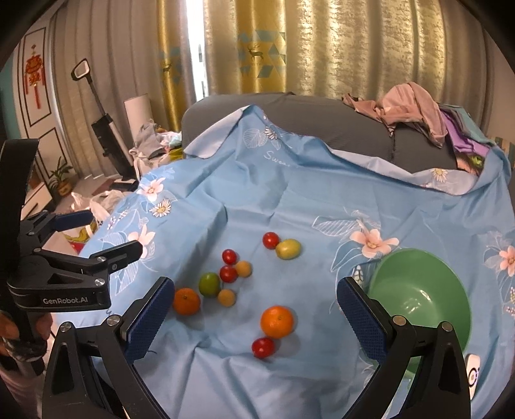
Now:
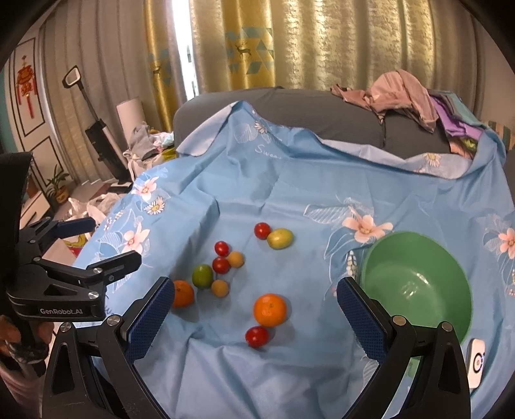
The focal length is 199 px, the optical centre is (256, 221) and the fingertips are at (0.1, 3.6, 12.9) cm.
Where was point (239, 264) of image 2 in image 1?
[246, 273]
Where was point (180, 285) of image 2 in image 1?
[187, 293]
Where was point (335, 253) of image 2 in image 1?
[342, 266]
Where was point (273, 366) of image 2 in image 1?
[278, 377]
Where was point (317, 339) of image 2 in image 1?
[322, 351]
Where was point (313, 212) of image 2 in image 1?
[321, 224]
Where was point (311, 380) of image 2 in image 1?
[314, 391]
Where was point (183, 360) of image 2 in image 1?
[188, 369]
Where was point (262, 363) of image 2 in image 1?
[268, 374]
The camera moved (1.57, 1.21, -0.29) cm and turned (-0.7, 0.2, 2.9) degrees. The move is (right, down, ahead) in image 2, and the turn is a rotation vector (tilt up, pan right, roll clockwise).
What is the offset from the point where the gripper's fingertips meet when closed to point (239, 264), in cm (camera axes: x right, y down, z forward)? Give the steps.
Match in image 1: (246, 273)
Lens distortion: small
Corrected for the turn = (246, 273) rotated by (0.7, -0.2, -2.9) degrees = (248, 271)
Parallax in x = 248 - 239 = 9 px, too small to triangulate
Depth ≈ 31.8 cm
Right of the camera ≈ -2.8 cm
Down from the camera ≈ 7.0 cm
From the fingertips = (right, down, depth) - fingertips = (-2.8, 7.0, 31.8) - (0.1, 3.6, 12.9) = (-2.9, 3.4, 18.9) cm
Between the fingers? no
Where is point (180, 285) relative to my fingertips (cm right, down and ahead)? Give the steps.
Match in image 1: (187, 293)
Lens distortion: too large to triangulate
Depth ≈ 26.7 cm
Right of the camera ≈ -11.2 cm
Down from the camera ≈ 9.4 cm
From the fingertips = (right, down, depth) - fingertips = (-11.2, 9.4, 26.7) - (0.1, 3.6, 12.9) = (-11.3, 5.8, 13.8) cm
Between the fingers? no
